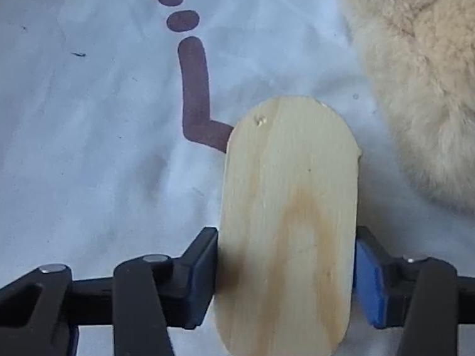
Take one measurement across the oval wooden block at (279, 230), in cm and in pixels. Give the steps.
Actual size ≈ 4.1 cm
Opposite edges: (219, 226), (355, 237)
Apparent size = sqrt((355 - 219)^2 + (237 - 226)^2) = 136 px
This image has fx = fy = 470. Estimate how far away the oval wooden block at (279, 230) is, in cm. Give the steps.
Distance from the camera = focal length * actual size / apparent size = 470 * 4.1 / 136 = 14.2 cm
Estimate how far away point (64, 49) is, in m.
0.21
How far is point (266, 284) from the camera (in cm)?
13.5
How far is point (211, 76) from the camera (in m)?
0.20
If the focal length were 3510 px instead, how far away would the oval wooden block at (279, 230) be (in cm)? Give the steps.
Distance from the camera = focal length * actual size / apparent size = 3510 * 4.1 / 136 = 105.8 cm
